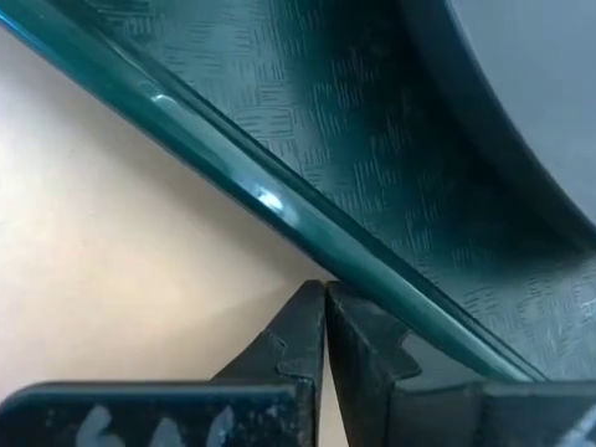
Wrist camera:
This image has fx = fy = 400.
Question: What depth would a depth sensor at the camera report for the spot at pixel (x=164, y=275)?
A: 0.07 m B: 0.05 m C: 0.10 m D: 0.15 m
Answer: C

Question: Which sits in front relative to the camera, the spot at pixel (x=10, y=262) or the spot at pixel (x=343, y=173)?
A: the spot at pixel (x=343, y=173) B: the spot at pixel (x=10, y=262)
Answer: B

Question: Need depth of the spot at pixel (x=40, y=248) from the camera.
A: 0.39 m B: 0.81 m C: 0.09 m D: 0.19 m
Answer: C

Question: How distant is the spot at pixel (x=220, y=251) from the spot at pixel (x=343, y=173)?
A: 0.04 m B: 0.20 m C: 0.44 m D: 0.09 m
Answer: A

Question: I'm checking: the spot at pixel (x=220, y=251) further than 0.24 m from the camera?
A: Yes B: No
Answer: B

Question: How distant is the spot at pixel (x=126, y=98) from the spot at pixel (x=40, y=248)?
A: 0.03 m B: 0.06 m C: 0.08 m D: 0.04 m
Answer: D

Question: Estimate how far the spot at pixel (x=40, y=227) lies from the spot at pixel (x=10, y=262) in the physical scene. A rough figure will do.
Answer: 0.01 m.

